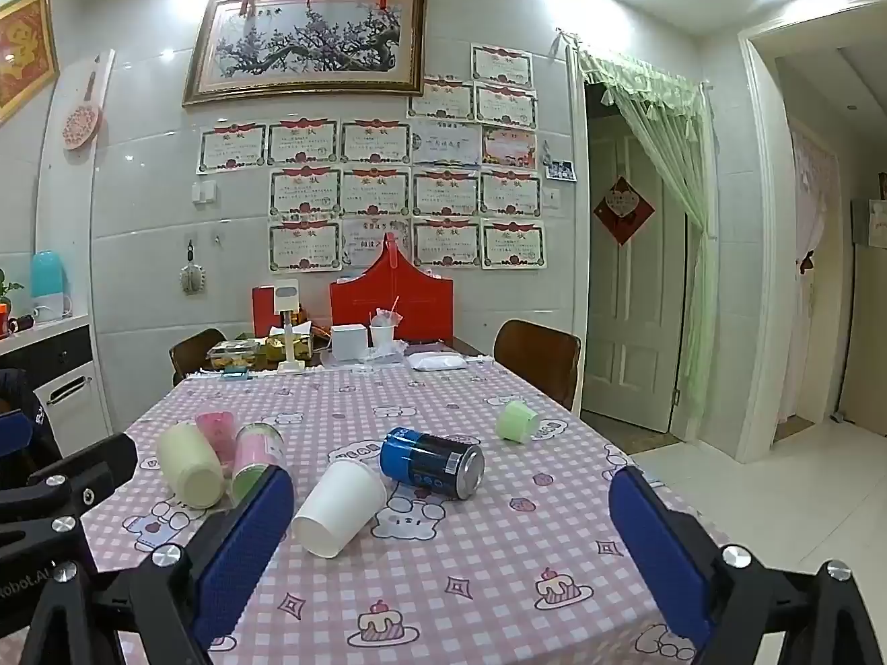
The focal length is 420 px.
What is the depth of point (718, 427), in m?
2.021
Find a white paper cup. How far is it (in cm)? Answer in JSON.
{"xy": [348, 495], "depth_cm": 37.0}
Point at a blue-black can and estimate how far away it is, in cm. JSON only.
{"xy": [449, 468], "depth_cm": 44.1}
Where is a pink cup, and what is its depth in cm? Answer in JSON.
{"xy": [217, 425], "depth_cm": 49.8}
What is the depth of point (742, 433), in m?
1.832
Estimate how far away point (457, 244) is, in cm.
157.9
